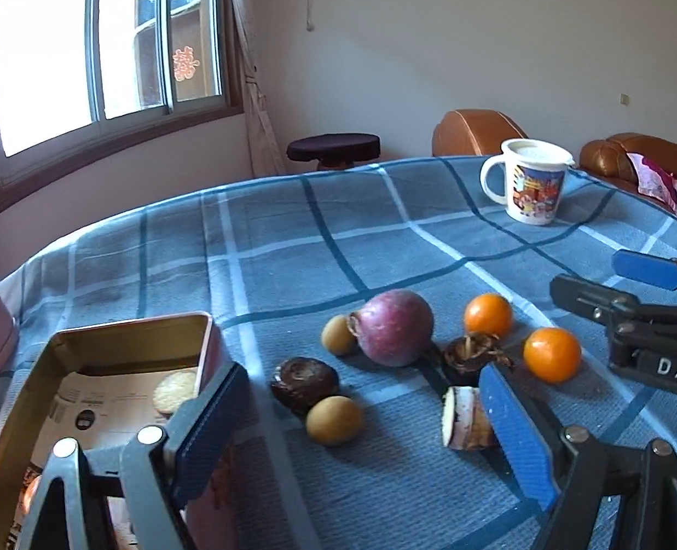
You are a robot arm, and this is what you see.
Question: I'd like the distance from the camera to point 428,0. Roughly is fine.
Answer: Roughly 1706 mm.

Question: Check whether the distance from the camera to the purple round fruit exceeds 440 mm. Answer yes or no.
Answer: No.

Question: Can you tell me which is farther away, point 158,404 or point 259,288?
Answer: Point 259,288.

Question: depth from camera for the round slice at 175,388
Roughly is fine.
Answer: Roughly 164 mm.

